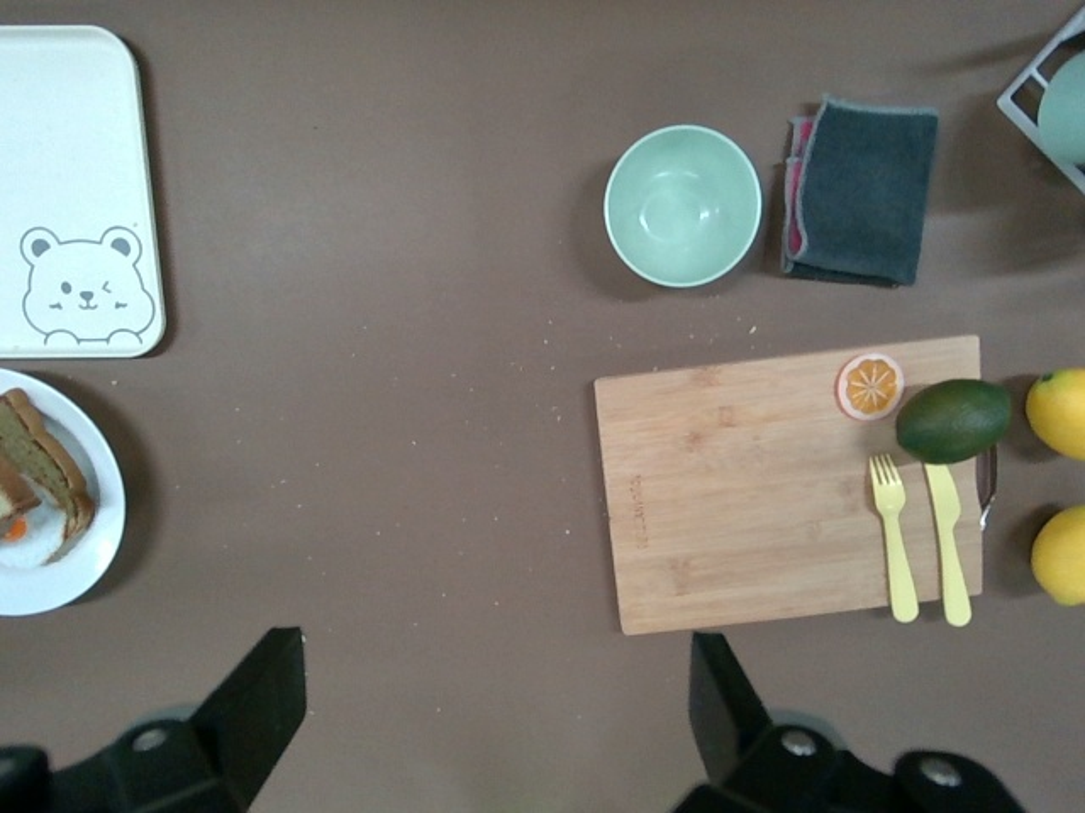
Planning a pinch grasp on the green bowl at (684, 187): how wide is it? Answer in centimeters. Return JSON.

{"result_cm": 11.9}

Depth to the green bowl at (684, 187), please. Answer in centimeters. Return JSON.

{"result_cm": 53.1}

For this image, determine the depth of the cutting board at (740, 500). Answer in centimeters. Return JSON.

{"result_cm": 57.7}

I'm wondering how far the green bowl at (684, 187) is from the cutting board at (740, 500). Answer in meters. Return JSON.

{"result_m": 0.271}

